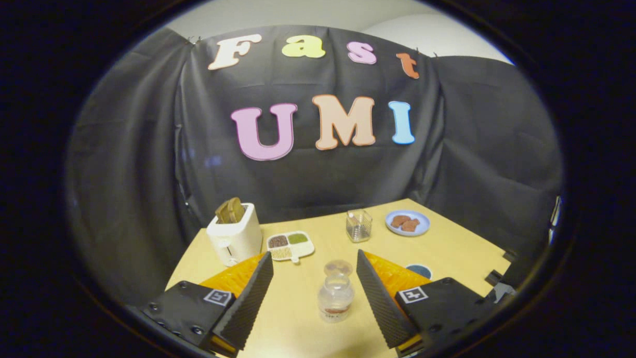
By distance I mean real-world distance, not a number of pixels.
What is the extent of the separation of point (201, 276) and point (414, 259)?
64.7 centimetres

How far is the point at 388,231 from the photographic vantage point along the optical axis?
1.931ft

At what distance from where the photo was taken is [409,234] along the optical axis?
1.706ft

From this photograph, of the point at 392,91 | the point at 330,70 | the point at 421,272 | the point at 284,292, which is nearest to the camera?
the point at 421,272

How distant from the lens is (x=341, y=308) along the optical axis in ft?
0.61

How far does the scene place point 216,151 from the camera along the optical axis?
67.4cm

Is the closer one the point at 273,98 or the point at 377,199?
the point at 273,98

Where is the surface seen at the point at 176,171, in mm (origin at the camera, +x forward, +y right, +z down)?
(602, -669, -55)

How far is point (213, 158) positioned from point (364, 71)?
0.94 meters

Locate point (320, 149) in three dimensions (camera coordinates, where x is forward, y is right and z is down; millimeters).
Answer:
(789, 11, -160)

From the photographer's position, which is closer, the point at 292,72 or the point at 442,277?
the point at 442,277

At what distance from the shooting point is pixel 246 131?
0.69 m

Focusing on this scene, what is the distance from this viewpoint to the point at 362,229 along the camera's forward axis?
52.7 cm

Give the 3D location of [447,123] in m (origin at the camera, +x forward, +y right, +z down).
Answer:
(0.904, 0.931, -0.476)

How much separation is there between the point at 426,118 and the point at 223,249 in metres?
1.29

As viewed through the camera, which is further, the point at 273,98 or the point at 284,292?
the point at 273,98

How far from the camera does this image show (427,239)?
0.49 m

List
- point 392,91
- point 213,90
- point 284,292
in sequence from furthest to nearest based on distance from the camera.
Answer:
point 392,91, point 213,90, point 284,292

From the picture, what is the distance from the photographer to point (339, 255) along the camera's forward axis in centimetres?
46.9

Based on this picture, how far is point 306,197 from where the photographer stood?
2.730 ft

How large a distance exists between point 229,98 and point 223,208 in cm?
57.8

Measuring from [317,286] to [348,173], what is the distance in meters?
0.63

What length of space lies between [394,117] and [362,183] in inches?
18.94
